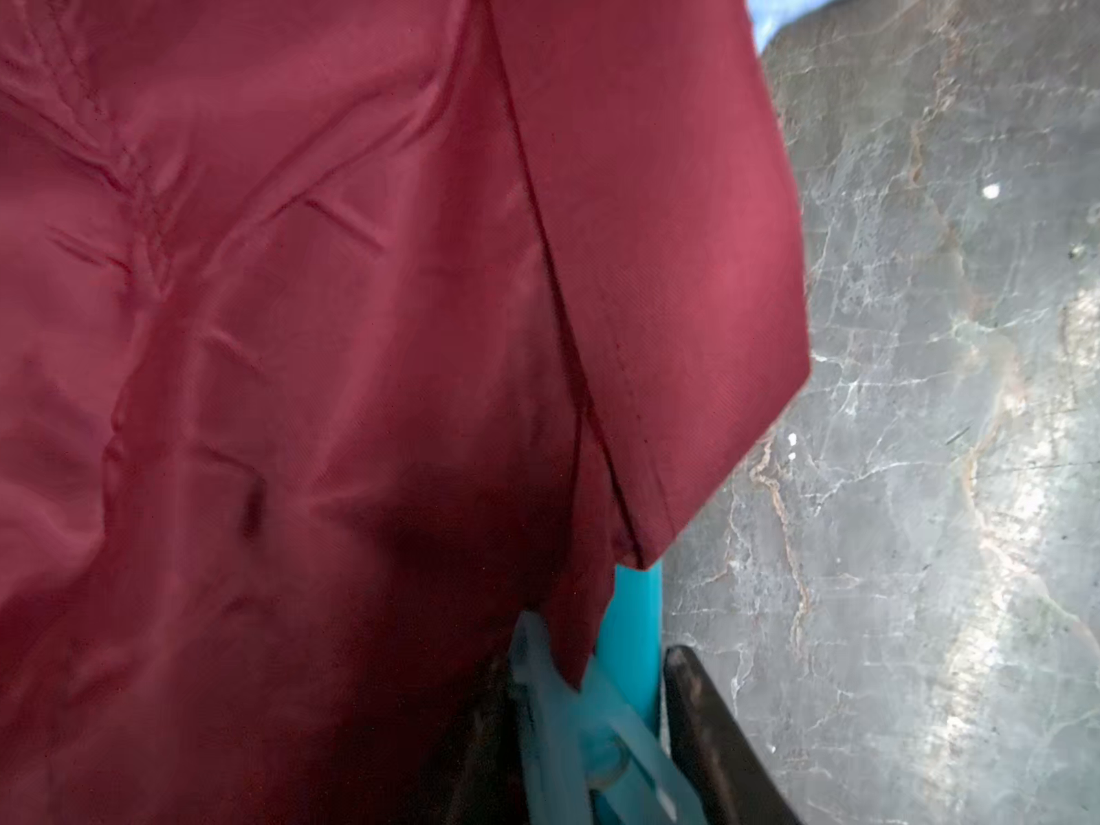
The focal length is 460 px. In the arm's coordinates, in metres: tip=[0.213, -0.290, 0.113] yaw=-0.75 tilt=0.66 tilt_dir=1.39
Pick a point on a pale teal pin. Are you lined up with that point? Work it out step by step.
Pale teal pin: at (562, 722)
Where the gripper would land, going straight down: (590, 671)
Offset right in the picture ≈ 0.004 m
Offset up in the picture ≈ 0.003 m
Picture right, in the arm's axes = (cos(yaw), sin(yaw)) = (cos(-0.75), sin(-0.75)) = (0.732, -0.682)
Picture up, in the arm's axes = (-sin(yaw), cos(yaw)) = (0.682, 0.732)
Move = offset right * picture right + offset up * picture up = 0.004 * (0.732, -0.682) + 0.003 * (0.682, 0.732) = (0.005, -0.001) m
Target = tip + move = (0.213, -0.290) + (0.005, -0.001) = (0.218, -0.291) m
Length of the move = sqrt(0.005^2 + (-0.001)^2) = 0.005 m
Lined up (within 0.02 m)? 0.005 < 0.02, so yes
